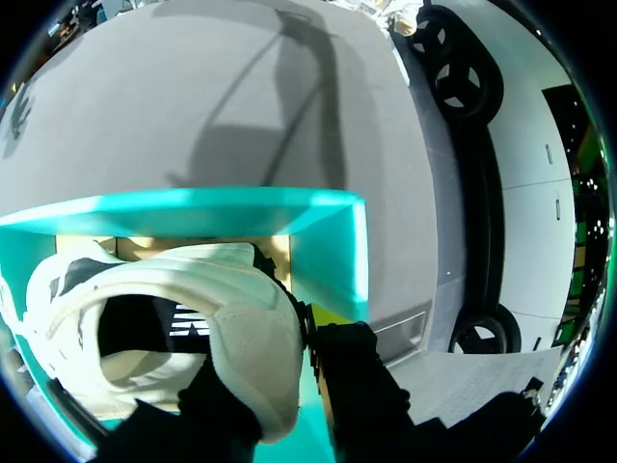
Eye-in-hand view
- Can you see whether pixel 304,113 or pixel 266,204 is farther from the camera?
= pixel 304,113
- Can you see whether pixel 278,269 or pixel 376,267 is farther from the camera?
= pixel 376,267
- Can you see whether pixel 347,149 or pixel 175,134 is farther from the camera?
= pixel 347,149
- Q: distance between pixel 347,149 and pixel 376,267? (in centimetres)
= 17.4
